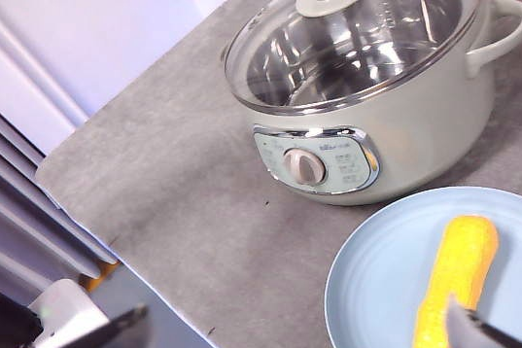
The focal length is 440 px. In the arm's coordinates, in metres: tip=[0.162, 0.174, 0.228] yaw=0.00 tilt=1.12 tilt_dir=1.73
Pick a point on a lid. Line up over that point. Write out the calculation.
Lid: at (307, 55)
Where the gripper would land: below the image
Gap right in the image ≈ -0.031 m
Gap up in the image ≈ 0.401 m
Image right, in the arm's axes = (cos(yaw), sin(yaw)) = (cos(0.00), sin(0.00)) = (1.000, 0.000)
Image up, in the arm's axes = (-sin(yaw), cos(yaw)) = (0.000, 1.000)
Move = gap right · image right + gap up · image up = -0.031 · (1.000, 0.000) + 0.401 · (0.000, 1.000) = (-0.031, 0.401) m
New position = tip + move = (0.162, 0.174) + (-0.031, 0.401) = (0.131, 0.575) m
Length of the move = √((-0.031)² + 0.401²) = 0.402 m
Lined up to begin with (within 0.02 m)? 0.402 ≥ 0.02, so no
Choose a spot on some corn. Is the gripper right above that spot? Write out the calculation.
Corn: at (469, 242)
Where the gripper would land: below the image
Gap right in the image ≈ 0.079 m
Gap up in the image ≈ 0.145 m
Image right, in the arm's axes = (cos(yaw), sin(yaw)) = (cos(0.00), sin(0.00)) = (1.000, 0.000)
Image up, in the arm's axes = (-sin(yaw), cos(yaw)) = (0.000, 1.000)
Move = gap right · image right + gap up · image up = 0.079 · (1.000, 0.000) + 0.145 · (0.000, 1.000) = (0.079, 0.145) m
New position = tip + move = (0.162, 0.174) + (0.079, 0.145) = (0.241, 0.319) m
Length of the move = √(0.079² + 0.145²) = 0.165 m
Lined up (within 0.02 m)? 0.165 ≥ 0.02, so no
